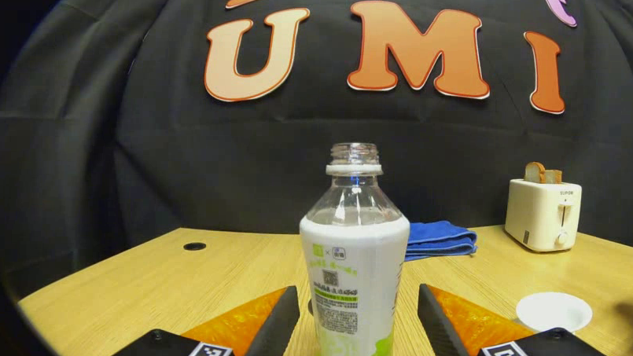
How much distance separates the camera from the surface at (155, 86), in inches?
23.8
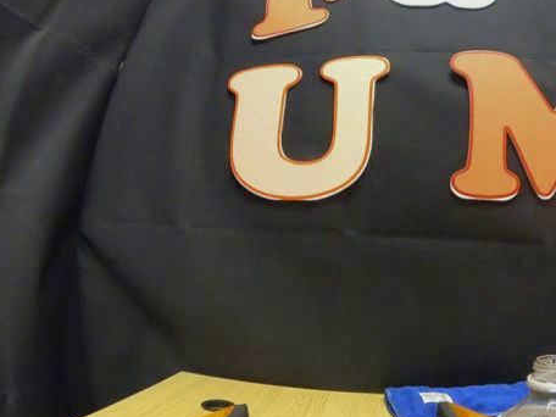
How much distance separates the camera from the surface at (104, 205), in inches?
29.9
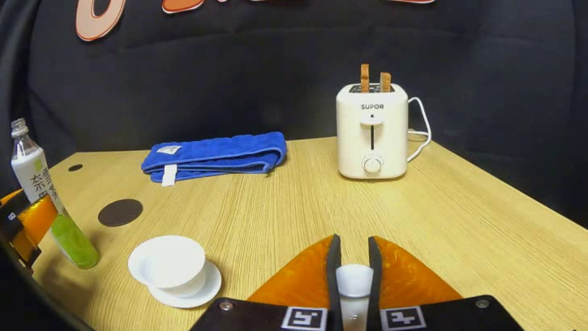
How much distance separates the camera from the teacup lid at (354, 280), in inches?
4.4
